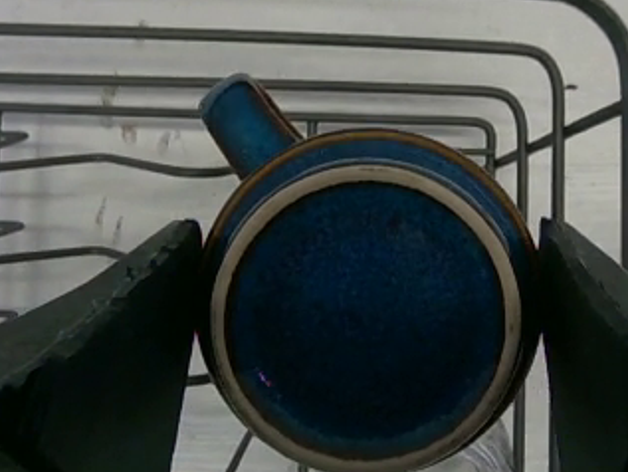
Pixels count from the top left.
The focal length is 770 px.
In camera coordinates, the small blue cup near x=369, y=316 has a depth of 0.126 m.
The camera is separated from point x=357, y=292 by 0.126 m.
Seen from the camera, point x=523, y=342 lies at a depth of 0.126 m.
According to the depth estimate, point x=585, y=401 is 0.108 m from the camera.
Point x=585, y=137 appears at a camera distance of 0.279 m.
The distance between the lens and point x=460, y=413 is 0.126 m.
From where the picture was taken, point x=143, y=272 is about 0.123 m away.
